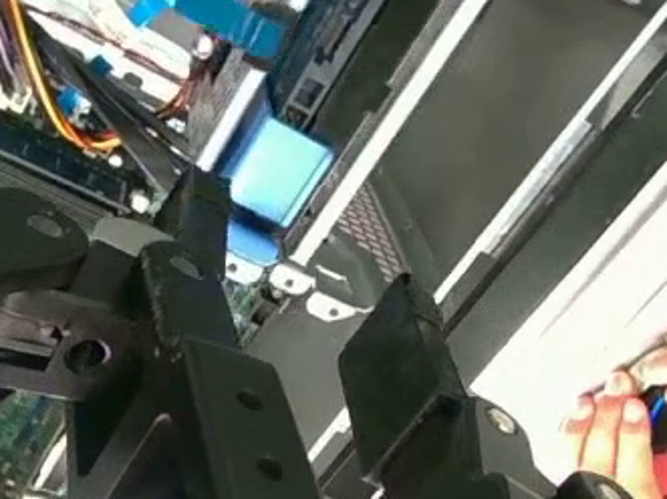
[INFO] measured depth of point (587, 109) (centimetres): 22.3
[INFO] point (436, 284) distance from viewpoint (centimetres): 28.9
[INFO] point (518, 371) camera range (centimetres): 49.1
[INFO] point (623, 196) z distance from camera (centimetres): 22.9
[INFO] farthest of point (353, 27) and point (603, 270): point (603, 270)
